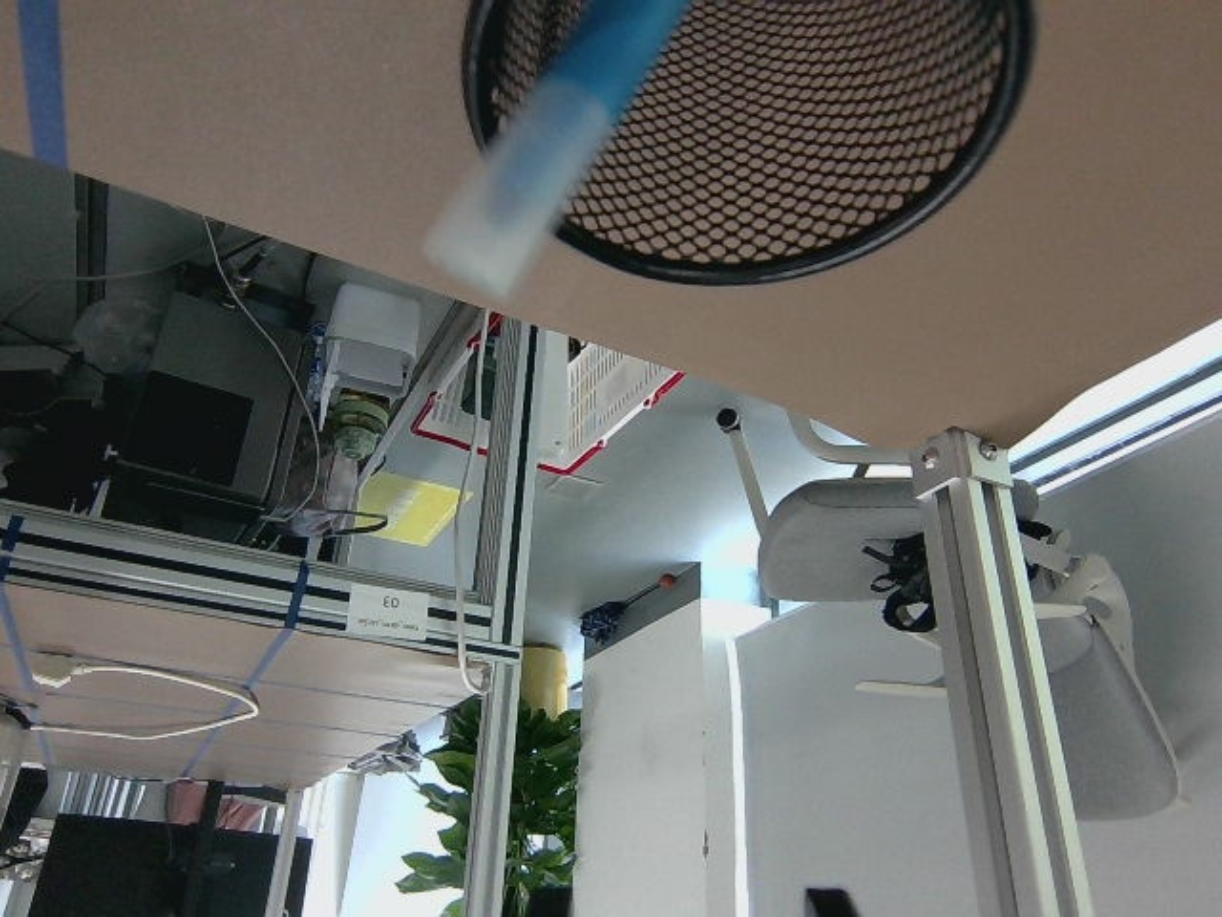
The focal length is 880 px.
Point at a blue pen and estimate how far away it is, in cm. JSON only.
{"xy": [566, 100], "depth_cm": 17.8}
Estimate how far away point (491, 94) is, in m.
0.16
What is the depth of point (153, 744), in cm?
144.6
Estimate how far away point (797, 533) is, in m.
1.59
